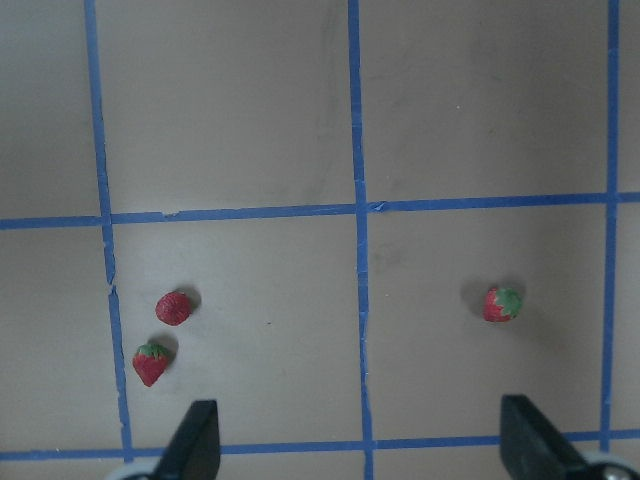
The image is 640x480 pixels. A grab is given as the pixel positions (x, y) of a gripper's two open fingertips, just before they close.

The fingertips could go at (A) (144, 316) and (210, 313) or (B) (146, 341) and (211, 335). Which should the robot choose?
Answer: A

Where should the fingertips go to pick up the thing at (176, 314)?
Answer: [[159, 286], [193, 327]]

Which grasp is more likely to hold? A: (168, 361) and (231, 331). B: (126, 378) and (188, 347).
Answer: B

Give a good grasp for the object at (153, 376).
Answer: [[120, 341], [185, 377]]

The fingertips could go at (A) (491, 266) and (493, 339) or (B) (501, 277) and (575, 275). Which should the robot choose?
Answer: A

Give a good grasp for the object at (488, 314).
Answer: [[480, 329], [515, 278]]

